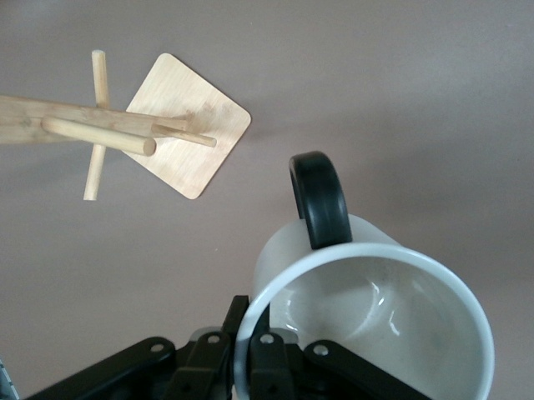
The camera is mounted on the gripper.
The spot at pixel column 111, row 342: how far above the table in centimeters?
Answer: 0.0 centimeters.
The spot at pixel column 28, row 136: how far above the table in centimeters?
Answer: 31.9 centimeters.
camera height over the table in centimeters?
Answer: 50.0 centimeters.
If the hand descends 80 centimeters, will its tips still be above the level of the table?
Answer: No.
